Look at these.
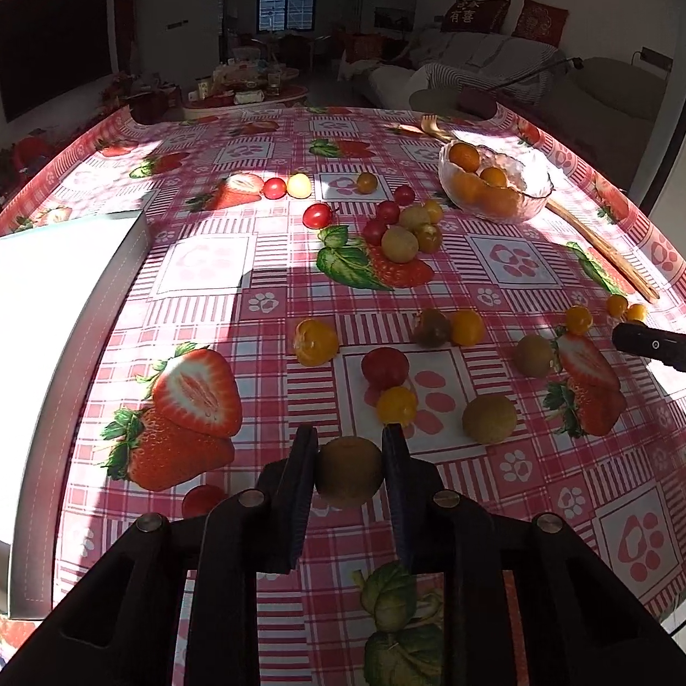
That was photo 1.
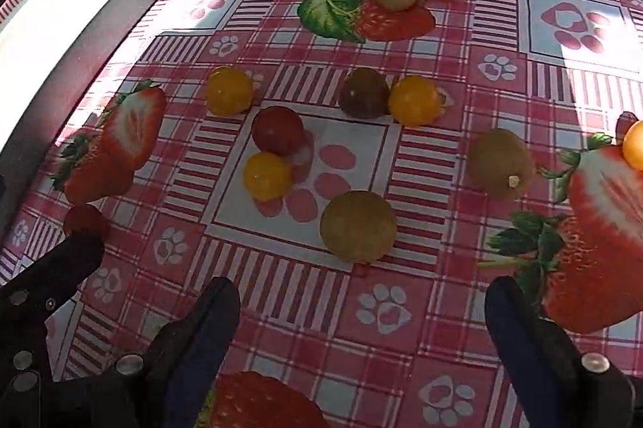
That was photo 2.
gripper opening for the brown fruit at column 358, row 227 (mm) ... 26
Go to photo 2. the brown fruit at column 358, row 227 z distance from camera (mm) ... 132
